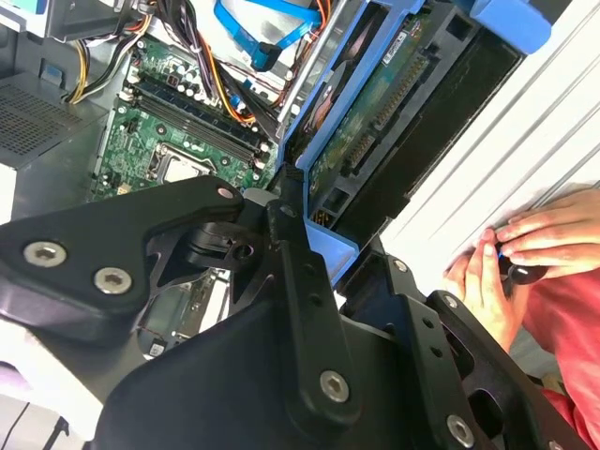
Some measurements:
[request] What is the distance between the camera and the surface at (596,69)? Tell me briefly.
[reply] From the lens, the surface at (596,69) is about 370 millimetres away.
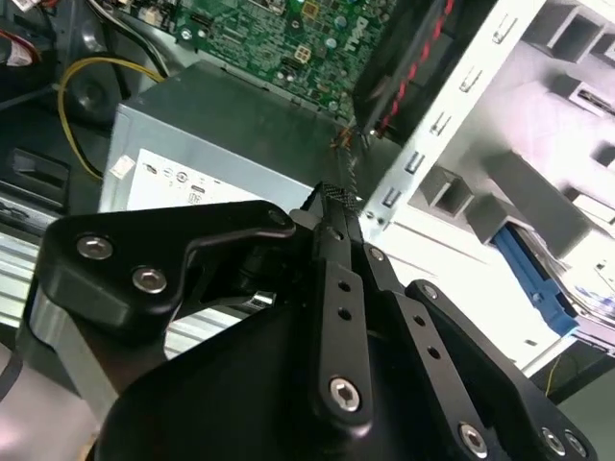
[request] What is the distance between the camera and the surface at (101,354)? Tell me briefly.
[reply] From the lens, the surface at (101,354) is about 66 millimetres away.
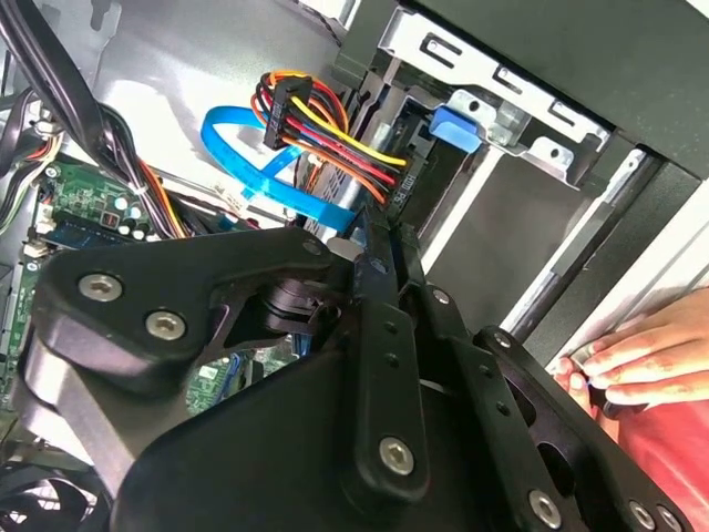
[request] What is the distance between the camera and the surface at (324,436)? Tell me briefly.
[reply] From the lens, the surface at (324,436) is about 71 millimetres away.
